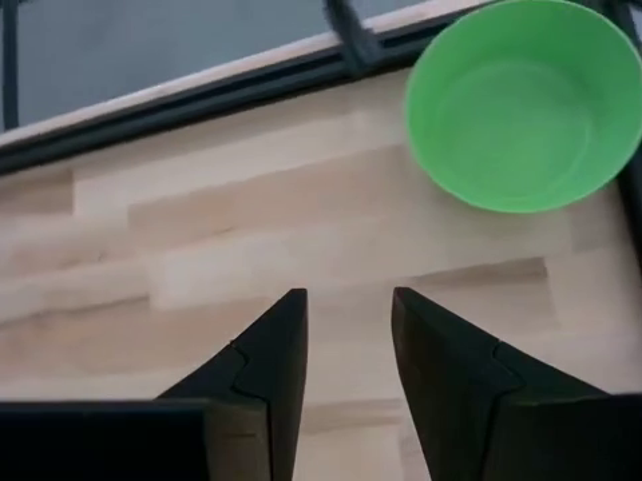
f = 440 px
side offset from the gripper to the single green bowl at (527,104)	right 12.1 cm
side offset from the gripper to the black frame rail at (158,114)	left 13.8 cm
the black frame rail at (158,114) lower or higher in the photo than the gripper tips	higher
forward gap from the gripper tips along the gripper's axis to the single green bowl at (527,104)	19.0 cm
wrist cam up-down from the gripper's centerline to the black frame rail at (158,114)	up 2.8 cm
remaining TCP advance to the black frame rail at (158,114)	26.4 cm
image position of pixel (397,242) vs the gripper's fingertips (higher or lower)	higher
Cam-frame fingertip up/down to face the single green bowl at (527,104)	up
